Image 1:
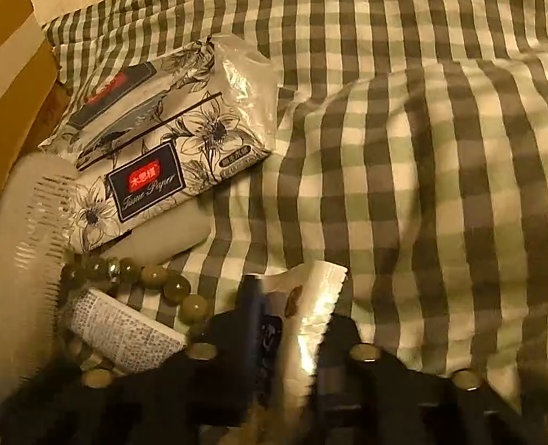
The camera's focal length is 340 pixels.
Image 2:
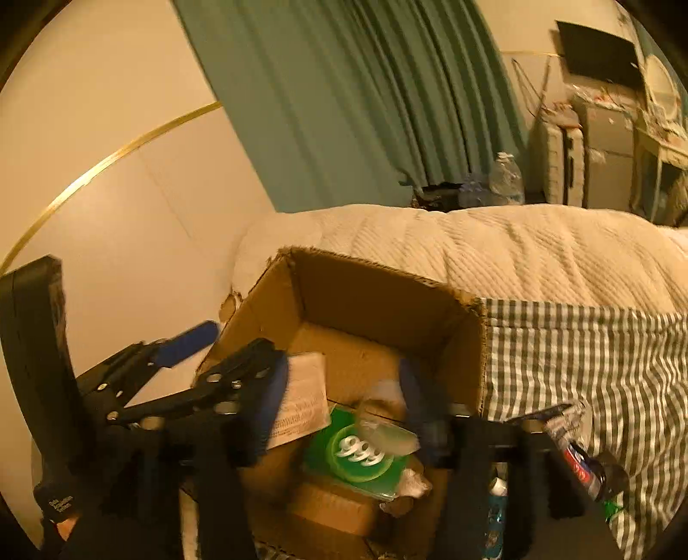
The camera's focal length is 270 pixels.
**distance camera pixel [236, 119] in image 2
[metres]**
0.739 metres

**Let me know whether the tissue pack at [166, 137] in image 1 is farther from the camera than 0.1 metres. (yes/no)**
Yes

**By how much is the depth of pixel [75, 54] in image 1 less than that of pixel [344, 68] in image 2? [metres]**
0.946 metres

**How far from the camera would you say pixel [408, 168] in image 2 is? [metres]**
1.937 metres

